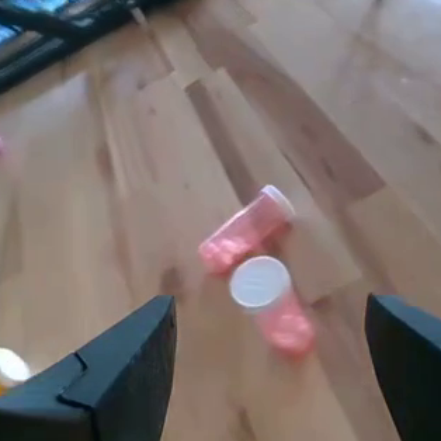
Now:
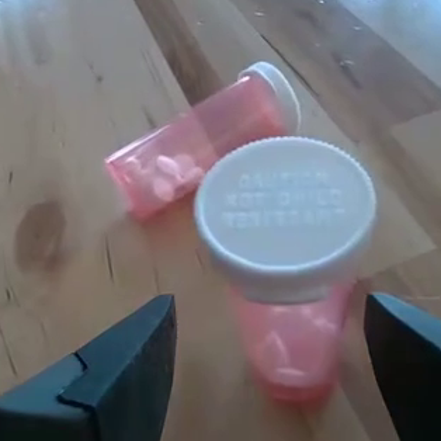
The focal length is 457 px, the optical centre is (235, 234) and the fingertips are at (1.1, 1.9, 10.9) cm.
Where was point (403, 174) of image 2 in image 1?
[351, 235]
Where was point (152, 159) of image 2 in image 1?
[220, 243]
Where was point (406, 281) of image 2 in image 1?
[346, 294]
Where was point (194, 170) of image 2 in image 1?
[243, 245]
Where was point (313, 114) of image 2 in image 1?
[307, 201]
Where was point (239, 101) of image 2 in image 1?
[261, 208]
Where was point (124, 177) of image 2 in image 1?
[207, 255]
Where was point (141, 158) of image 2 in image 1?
[215, 243]
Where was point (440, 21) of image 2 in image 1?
[386, 124]
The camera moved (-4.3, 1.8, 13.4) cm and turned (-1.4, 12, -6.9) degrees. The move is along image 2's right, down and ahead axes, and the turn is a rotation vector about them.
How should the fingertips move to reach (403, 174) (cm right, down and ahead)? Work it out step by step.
In image 1: (351, 235)
Lens distortion: small
With the camera's turn undone = (351, 235) rotated by (1.4, -12, 6.9) degrees = (253, 232)
Shift in x = 253 - 403 = -150 px
Pixels from centre = 253 - 235 = 18 px
Depth = (focal length * move right - pixels from centre * move ahead) / shift = (457 * (-4.3) - 18 * 13.4) / (-150) = (-1965.1 - 241.2) / (-150) = -2206.3 / (-150) = 14.7 cm
Right of the camera = (x - centre x) * depth / focal length = (403 - 235) * 14.7 / 457 = 5.4 cm
Down from the camera = (y - centre y) * depth / focal length = (174 - 234) * 14.7 / 457 = -1.9 cm
From the fingertips = (right, down, depth) - fingertips = (5.4, -1.9, 14.7) - (1.1, 1.9, 10.9) = (4.3, -3.8, 3.8) cm
If I closed now, would that point be between the fingertips? no
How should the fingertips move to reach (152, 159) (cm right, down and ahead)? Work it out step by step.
In image 1: (220, 243)
Lens distortion: small
With the camera's turn undone = (220, 243) rotated by (1.4, -12, 6.9) degrees = (122, 224)
Shift in y = 224 - 159 = 65 px
Pixels from centre = 224 - 234 = -10 px
Depth = (focal length * move down - pixels from centre * move ahead) / shift = (457 * 1.8 - (-10) * 13.4) / 65 = (822.6 - (-134)) / 65 = 956.6 / 65 = 14.7 cm
Right of the camera = (x - centre x) * depth / focal length = (152 - 235) * 14.7 / 457 = -2.7 cm
Down from the camera = (y - centre y) * depth / focal length = (159 - 234) * 14.7 / 457 = -2.4 cm
From the fingertips = (right, down, depth) - fingertips = (-2.7, -2.4, 14.7) - (1.1, 1.9, 10.9) = (-3.8, -4.3, 3.8) cm
If I closed now, would that point be between the fingertips? no
